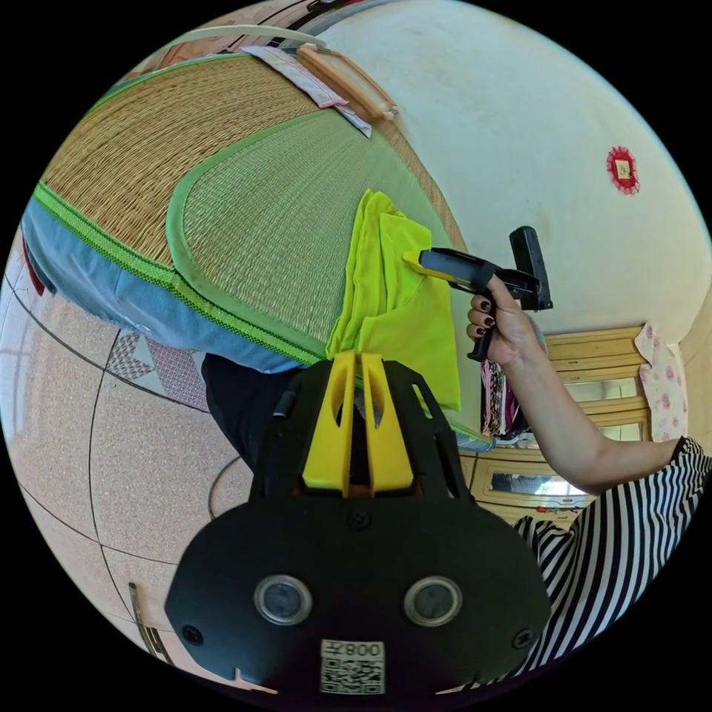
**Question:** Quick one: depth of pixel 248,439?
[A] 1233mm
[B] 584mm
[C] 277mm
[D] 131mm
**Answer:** C

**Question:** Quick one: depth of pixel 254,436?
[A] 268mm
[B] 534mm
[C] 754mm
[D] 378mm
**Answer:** A

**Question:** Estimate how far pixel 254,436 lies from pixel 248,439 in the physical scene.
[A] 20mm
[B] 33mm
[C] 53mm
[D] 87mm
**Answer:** A

